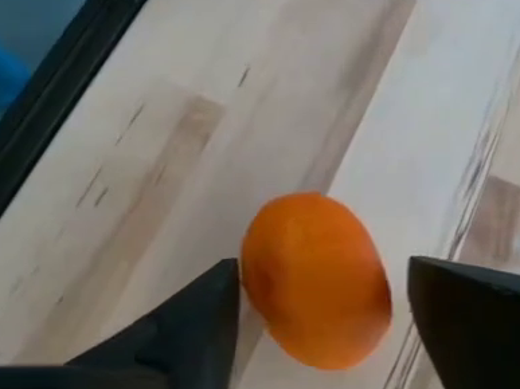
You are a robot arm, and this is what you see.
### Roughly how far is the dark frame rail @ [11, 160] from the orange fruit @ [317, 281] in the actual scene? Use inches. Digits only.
4.6

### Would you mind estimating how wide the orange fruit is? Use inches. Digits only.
1.3

